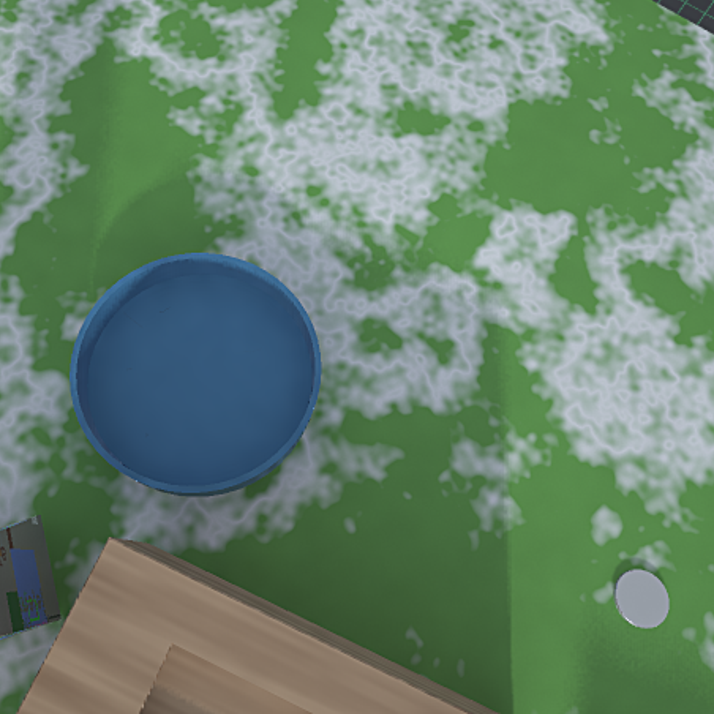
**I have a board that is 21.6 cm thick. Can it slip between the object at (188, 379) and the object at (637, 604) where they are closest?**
No.

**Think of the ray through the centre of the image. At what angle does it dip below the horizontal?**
71°.

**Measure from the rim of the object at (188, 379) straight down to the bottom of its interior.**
1.6 cm.

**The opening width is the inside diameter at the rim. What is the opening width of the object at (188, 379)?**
9.6 cm.

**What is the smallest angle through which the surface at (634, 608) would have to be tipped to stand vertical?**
90°.

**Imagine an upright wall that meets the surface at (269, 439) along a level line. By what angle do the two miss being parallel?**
90°.

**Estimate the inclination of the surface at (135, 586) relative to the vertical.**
90°.

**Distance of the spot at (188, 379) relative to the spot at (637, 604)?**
20.3 cm.

